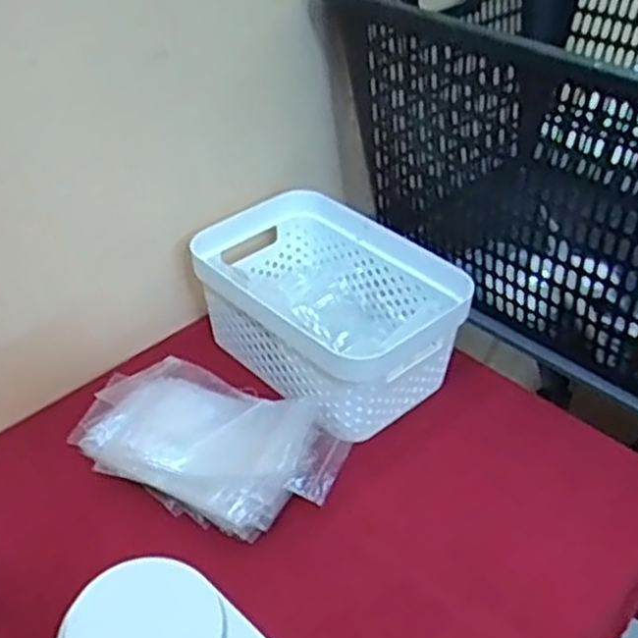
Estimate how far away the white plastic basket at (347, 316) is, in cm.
77.4
